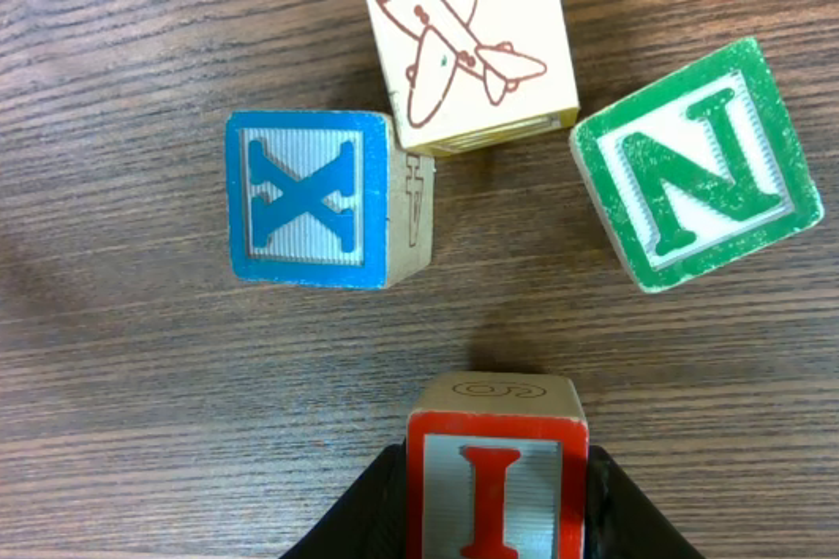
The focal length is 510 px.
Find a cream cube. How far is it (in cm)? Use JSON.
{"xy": [468, 73], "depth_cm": 8.0}
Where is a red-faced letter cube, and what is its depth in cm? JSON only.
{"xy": [495, 498], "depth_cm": 8.3}
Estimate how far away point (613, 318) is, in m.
0.114
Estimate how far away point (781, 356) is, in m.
0.110
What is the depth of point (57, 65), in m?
0.122
